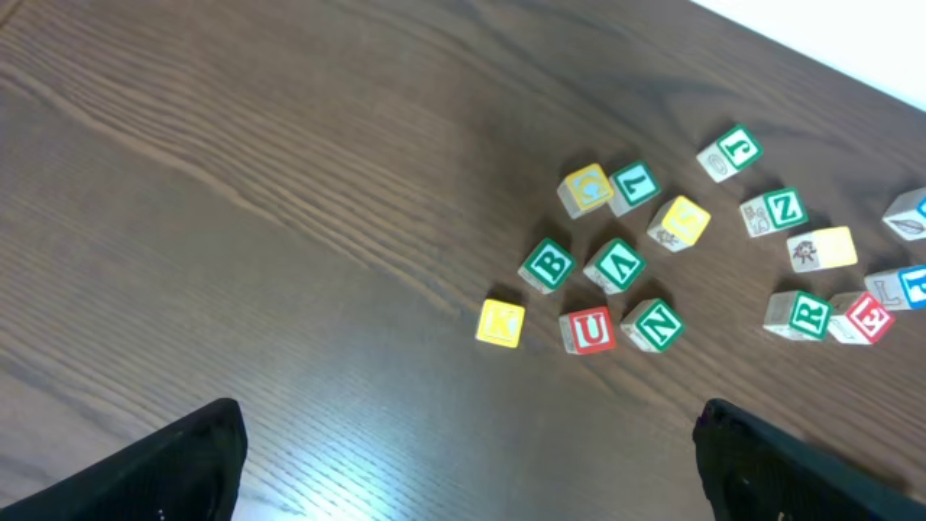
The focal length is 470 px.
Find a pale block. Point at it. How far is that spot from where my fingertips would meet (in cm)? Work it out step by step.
Where the fingertips would meet: pixel (461, 427), depth ≈ 9.5 cm
Pale block: pixel (905, 216), depth ≈ 38.1 cm
Forward = object depth − fingertip depth = 38.1 − 9.5 = 28.6 cm
Right of the fingertips ≈ 35.9 cm
Down from the fingertips ≈ -7.0 cm
Distance = √(forward² + right² + down²) = √(28.6² + 35.9² + (-7.0)²) = 46.4 cm
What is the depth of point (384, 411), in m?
0.358
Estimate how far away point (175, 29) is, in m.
0.400
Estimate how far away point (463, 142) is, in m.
0.395
